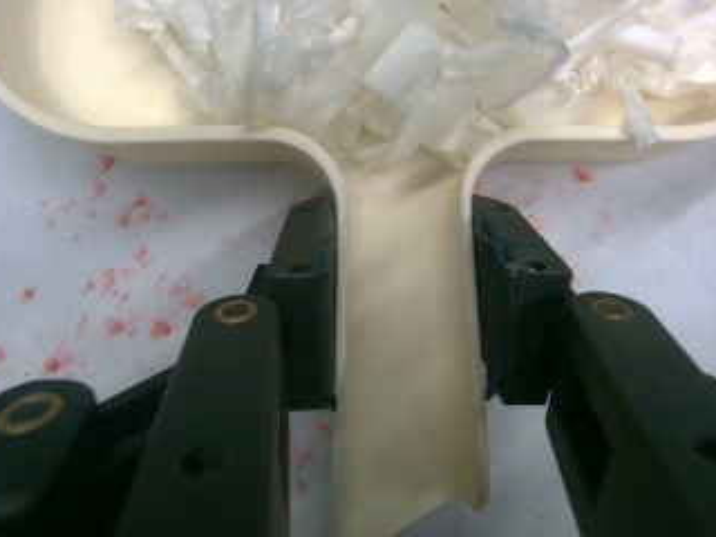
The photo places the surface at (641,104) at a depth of 9.2 cm.
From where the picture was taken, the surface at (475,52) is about 8.9 cm away.
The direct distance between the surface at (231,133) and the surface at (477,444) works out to 7.0 cm.
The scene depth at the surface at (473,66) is 8.9 cm.
